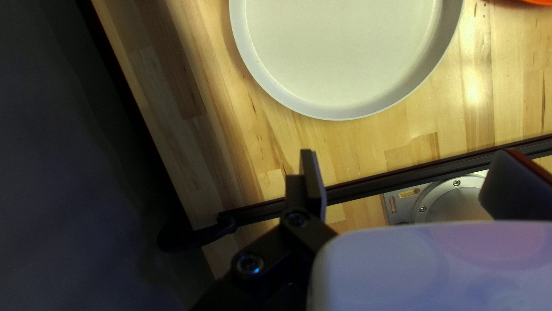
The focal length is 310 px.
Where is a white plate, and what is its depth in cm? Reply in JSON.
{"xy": [345, 52], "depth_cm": 36.3}
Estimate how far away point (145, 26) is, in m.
0.362
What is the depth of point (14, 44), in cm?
36.4
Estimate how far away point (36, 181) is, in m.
0.351
